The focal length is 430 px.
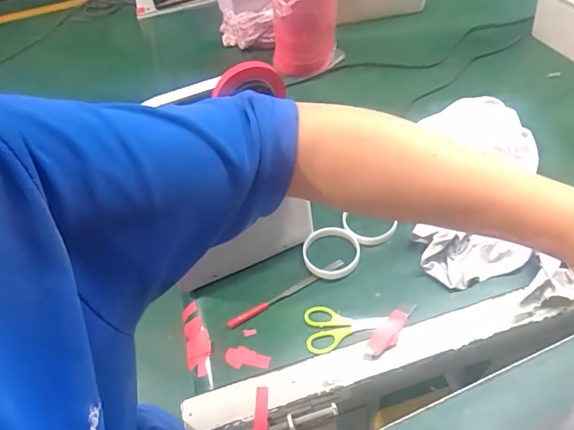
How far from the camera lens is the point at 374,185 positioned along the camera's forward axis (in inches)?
10.19

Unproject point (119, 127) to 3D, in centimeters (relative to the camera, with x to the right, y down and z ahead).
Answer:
(-8.7, -4.5, 22.8)

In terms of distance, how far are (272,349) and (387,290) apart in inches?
7.00

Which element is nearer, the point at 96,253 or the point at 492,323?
the point at 96,253

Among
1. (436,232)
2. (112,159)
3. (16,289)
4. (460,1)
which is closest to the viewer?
(16,289)

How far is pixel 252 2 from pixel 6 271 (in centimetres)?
107.4

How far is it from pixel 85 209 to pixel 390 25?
95.8 centimetres

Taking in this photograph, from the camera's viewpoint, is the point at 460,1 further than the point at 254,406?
Yes

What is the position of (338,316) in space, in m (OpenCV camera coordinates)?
(0.070, 0.139, 0.571)

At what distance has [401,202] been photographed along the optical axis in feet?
0.844

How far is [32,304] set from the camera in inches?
7.72

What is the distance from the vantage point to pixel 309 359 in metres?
0.539

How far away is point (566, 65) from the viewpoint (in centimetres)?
84.8

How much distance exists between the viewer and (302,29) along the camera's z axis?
846 millimetres

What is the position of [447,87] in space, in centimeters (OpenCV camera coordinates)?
(32.7, -25.9, 85.8)

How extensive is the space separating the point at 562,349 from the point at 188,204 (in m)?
0.513

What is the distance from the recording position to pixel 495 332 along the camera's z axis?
52.7 cm

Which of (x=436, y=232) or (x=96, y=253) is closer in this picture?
(x=96, y=253)

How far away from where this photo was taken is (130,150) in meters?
0.230

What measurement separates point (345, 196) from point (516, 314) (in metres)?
0.386

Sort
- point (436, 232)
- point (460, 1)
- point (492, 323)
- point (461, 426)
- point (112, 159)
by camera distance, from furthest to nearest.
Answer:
point (460, 1) → point (436, 232) → point (492, 323) → point (461, 426) → point (112, 159)

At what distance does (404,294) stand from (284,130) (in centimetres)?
38.5

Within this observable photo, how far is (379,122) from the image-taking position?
262mm
